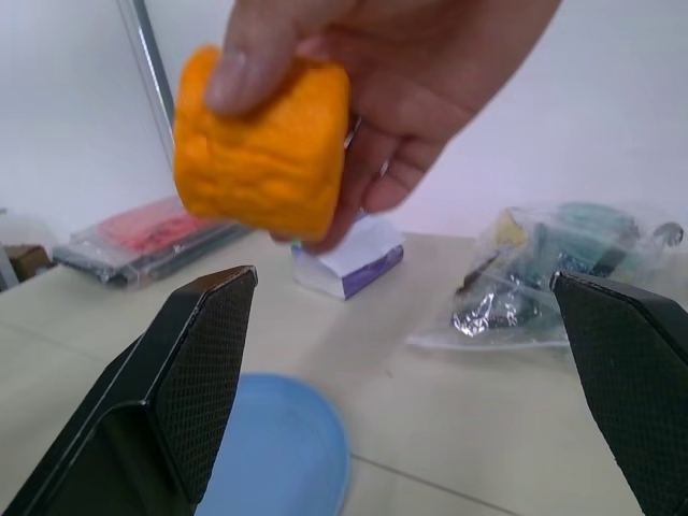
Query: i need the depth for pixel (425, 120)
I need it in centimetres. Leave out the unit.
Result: 16.7
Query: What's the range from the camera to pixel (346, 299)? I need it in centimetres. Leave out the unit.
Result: 51.7
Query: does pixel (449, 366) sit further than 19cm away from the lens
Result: Yep.
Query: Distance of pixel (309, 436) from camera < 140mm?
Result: Nope.
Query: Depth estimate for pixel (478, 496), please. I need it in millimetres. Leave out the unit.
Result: 275
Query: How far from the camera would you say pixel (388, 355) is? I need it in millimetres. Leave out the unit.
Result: 413
